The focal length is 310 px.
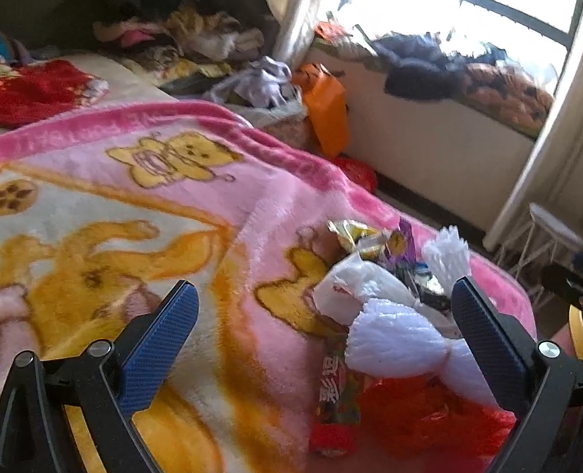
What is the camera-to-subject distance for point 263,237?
1.124 feet

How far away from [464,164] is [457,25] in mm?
1191

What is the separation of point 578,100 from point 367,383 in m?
1.42

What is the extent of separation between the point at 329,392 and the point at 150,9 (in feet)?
5.43

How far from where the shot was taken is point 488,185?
4.387 ft

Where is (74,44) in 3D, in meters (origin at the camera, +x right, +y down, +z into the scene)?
(-1.293, -1.025, 1.194)

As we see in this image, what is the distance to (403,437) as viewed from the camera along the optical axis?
6.64 inches

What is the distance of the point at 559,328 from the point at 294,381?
153.2cm

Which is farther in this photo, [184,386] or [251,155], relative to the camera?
[251,155]

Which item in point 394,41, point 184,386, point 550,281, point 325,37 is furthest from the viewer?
point 325,37

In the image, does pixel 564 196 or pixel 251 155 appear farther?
pixel 564 196

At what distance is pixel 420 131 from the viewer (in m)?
1.47

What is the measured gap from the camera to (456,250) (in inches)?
9.58

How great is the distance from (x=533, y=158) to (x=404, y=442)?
130.3 centimetres

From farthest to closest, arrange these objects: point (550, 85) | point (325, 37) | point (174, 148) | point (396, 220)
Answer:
point (325, 37)
point (550, 85)
point (174, 148)
point (396, 220)

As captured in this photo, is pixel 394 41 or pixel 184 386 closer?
pixel 184 386

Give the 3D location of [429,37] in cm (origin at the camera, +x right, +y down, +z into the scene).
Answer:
(79.5, -115.4, 140.5)

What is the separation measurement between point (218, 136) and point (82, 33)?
156.3 centimetres

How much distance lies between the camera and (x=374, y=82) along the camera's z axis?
1514 millimetres

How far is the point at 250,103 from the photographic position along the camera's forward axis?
1354 mm

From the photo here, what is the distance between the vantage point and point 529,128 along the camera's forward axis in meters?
1.09

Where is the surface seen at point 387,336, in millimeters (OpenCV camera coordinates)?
(59, 65, 183)

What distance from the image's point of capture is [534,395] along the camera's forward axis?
0.05 meters
